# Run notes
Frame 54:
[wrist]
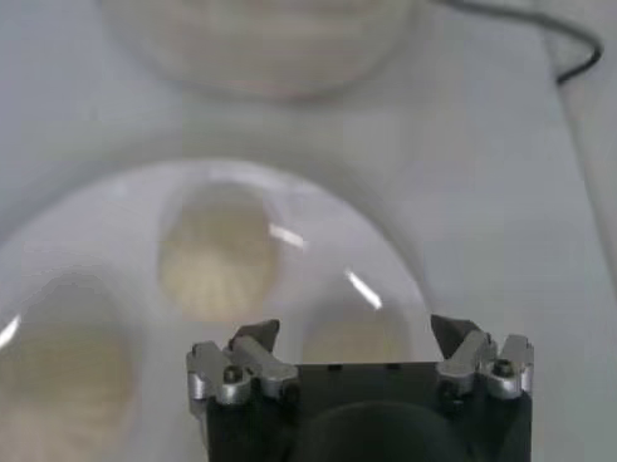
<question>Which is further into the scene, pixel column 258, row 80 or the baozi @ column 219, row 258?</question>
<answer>Pixel column 258, row 80 is further.</answer>
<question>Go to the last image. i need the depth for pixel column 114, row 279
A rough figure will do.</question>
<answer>Its depth is about 291 millimeters.</answer>
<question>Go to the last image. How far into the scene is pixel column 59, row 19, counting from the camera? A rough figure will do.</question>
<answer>The depth is 357 millimeters.</answer>
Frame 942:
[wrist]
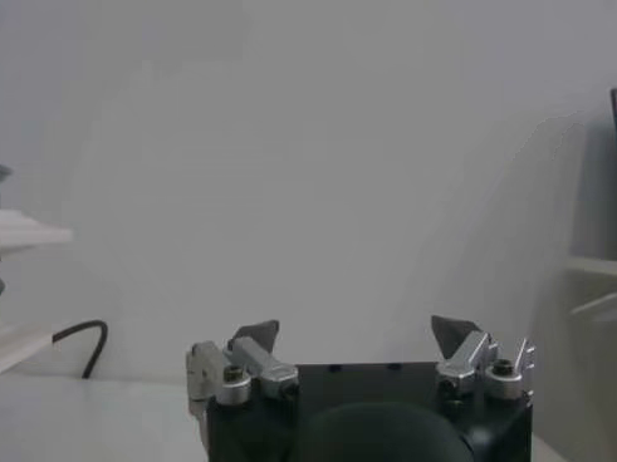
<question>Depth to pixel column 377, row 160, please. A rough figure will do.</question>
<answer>It's 541 millimeters away.</answer>
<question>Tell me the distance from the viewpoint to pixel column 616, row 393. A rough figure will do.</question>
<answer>Estimated at 582 millimeters.</answer>
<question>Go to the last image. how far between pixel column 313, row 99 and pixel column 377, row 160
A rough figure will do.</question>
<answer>Close to 112 millimeters.</answer>
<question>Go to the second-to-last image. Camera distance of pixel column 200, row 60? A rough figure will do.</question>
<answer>Roughly 357 millimeters from the viewpoint.</answer>
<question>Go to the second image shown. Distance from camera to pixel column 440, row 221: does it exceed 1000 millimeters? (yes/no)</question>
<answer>no</answer>
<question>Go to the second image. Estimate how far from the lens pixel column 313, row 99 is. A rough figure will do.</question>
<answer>It's roughly 528 millimeters from the lens.</answer>
